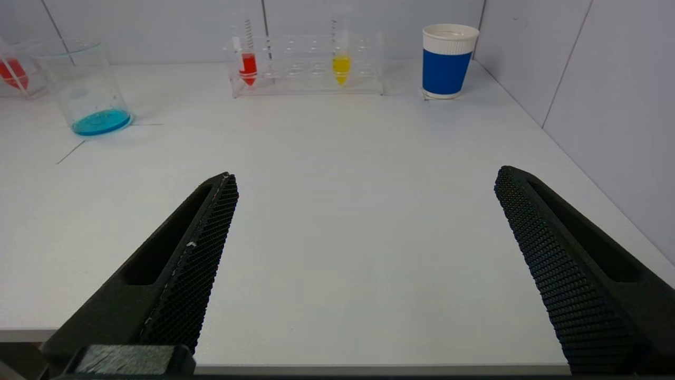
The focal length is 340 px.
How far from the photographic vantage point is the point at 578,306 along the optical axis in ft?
0.260

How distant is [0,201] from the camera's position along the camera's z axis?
0.331 m

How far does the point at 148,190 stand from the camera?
344 mm

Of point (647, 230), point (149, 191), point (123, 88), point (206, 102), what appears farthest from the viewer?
point (123, 88)

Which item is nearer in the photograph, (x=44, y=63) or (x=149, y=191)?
(x=149, y=191)

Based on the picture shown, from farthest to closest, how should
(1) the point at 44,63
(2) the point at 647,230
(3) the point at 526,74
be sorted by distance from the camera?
(3) the point at 526,74
(1) the point at 44,63
(2) the point at 647,230

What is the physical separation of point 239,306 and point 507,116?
0.419 metres

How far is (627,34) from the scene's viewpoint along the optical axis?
30.0cm

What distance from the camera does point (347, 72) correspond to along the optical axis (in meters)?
0.526

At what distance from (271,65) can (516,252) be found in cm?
48.5

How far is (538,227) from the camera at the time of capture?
97 mm

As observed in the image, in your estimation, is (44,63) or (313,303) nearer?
(313,303)

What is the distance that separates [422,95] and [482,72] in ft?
0.525

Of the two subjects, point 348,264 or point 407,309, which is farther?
point 348,264

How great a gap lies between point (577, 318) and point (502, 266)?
0.192 m

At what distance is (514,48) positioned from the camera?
510 millimetres

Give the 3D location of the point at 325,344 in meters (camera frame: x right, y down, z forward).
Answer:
(-0.009, 0.093, 0.212)

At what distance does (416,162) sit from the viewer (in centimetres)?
37.6

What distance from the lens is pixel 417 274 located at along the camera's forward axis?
254mm

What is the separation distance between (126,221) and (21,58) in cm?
46.6

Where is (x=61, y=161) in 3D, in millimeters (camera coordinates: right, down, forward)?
(-319, -38, 391)

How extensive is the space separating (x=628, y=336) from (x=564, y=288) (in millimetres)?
20

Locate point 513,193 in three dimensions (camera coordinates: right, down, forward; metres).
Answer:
(0.057, 0.000, 0.112)
